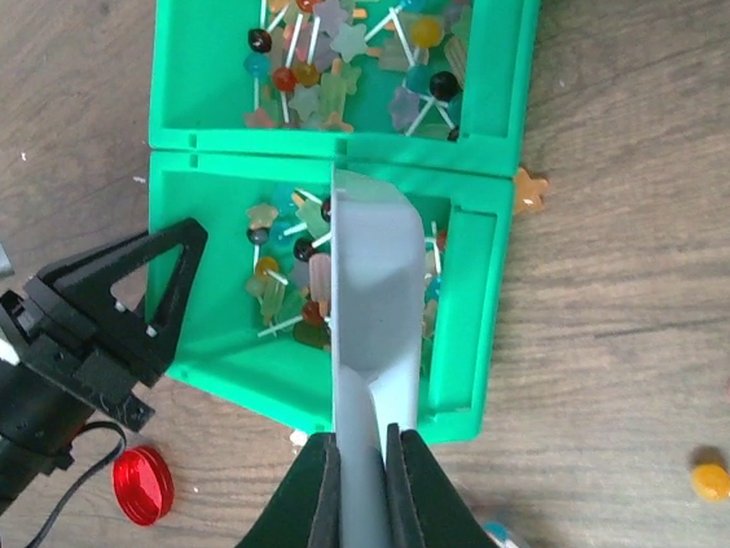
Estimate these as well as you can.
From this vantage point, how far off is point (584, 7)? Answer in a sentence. The depth of point (584, 7) is 9.0 inches.
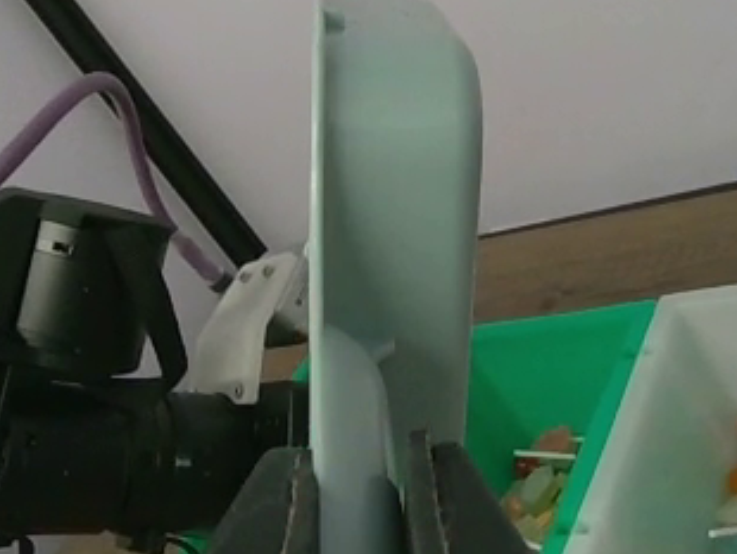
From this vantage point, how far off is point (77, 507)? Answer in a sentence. The depth of point (77, 507) is 13.2 inches.
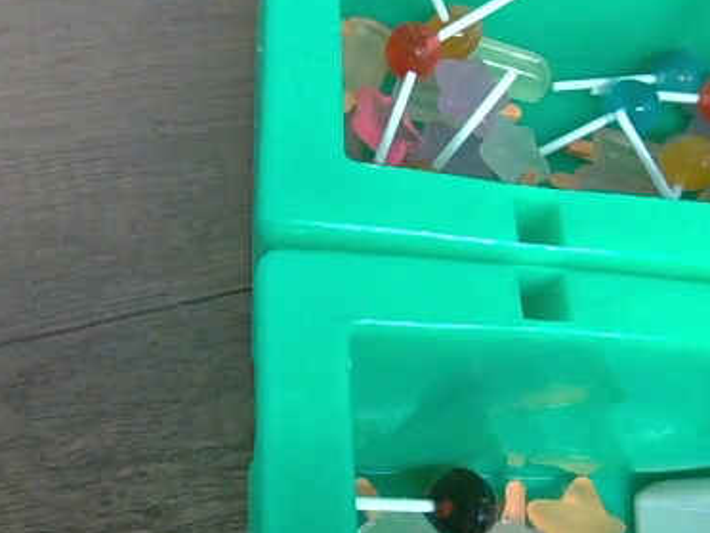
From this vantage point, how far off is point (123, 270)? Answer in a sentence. The depth of point (123, 270) is 6.5 inches.
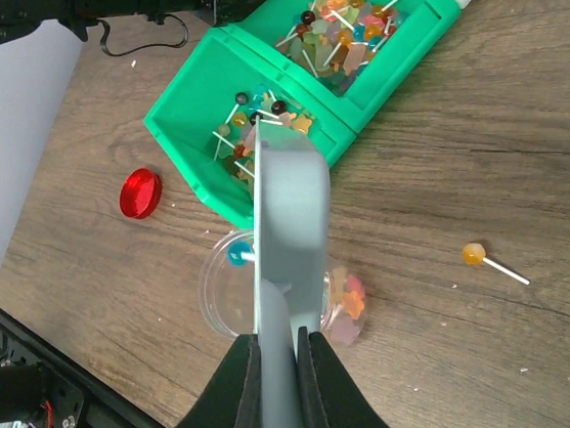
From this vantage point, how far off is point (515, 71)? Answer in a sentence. The depth of point (515, 71) is 11.8 inches.
